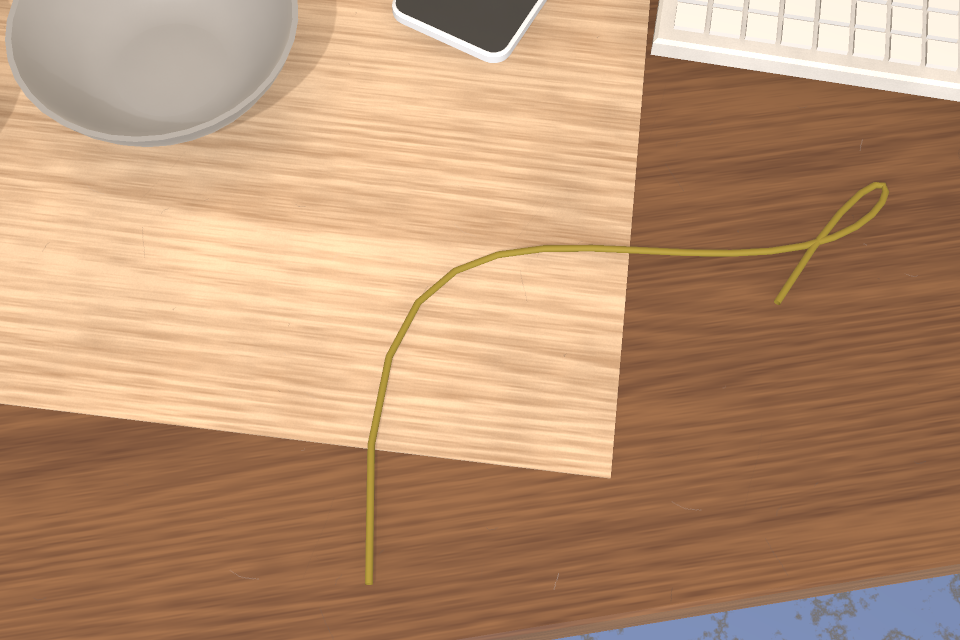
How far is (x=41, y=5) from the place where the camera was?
24.06 inches

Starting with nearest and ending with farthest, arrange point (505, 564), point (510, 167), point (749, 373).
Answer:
1. point (505, 564)
2. point (749, 373)
3. point (510, 167)

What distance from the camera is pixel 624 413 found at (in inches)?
21.82

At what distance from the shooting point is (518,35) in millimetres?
638

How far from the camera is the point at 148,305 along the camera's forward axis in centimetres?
57.5

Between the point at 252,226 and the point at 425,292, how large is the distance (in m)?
0.096

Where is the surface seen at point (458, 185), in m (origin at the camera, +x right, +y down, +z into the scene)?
(-0.011, -0.069, 0.605)

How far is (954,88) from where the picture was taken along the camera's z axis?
62.0cm

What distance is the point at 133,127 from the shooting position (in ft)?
2.004

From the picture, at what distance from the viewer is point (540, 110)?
62.5 centimetres

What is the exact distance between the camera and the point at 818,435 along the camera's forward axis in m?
0.550

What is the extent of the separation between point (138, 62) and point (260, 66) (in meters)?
0.069

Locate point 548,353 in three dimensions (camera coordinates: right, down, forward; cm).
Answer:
(3.3, 1.6, 56.6)

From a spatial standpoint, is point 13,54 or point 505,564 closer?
point 505,564

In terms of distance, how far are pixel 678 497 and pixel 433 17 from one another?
289 millimetres

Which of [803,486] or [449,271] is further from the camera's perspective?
[449,271]

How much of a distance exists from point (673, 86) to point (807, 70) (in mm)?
71
